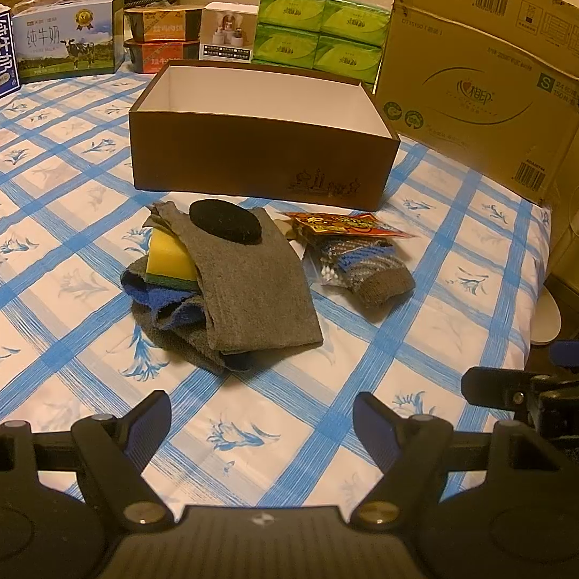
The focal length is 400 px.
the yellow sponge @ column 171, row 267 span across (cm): 4.0
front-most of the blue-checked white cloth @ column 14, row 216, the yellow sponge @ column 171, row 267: yellow sponge
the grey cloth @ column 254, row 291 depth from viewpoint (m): 0.349
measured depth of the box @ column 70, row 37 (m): 0.738
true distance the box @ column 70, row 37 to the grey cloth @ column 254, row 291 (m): 0.879
